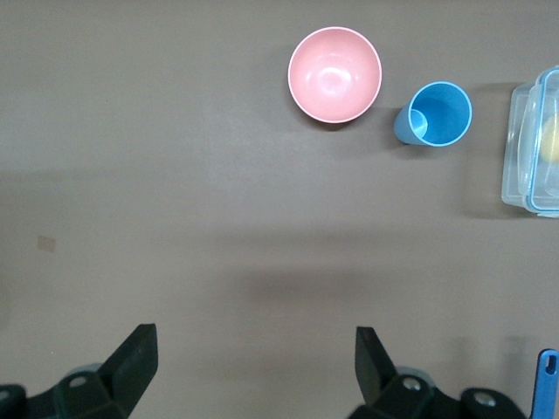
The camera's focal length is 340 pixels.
The longer of the blue cup and the pink bowl seen at (x=334, y=73) in real life is the pink bowl.
The photo shows the blue cup, relative to the pink bowl seen at (x=334, y=73), on the right.
